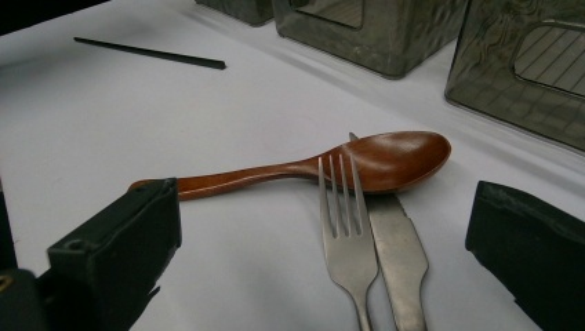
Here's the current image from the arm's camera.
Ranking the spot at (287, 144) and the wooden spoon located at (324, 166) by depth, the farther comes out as the spot at (287, 144).
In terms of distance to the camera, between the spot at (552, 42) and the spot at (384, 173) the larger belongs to the spot at (552, 42).
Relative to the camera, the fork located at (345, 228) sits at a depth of 0.150 metres.
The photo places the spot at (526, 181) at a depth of 0.154 metres.
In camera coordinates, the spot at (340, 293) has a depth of 0.130 metres.
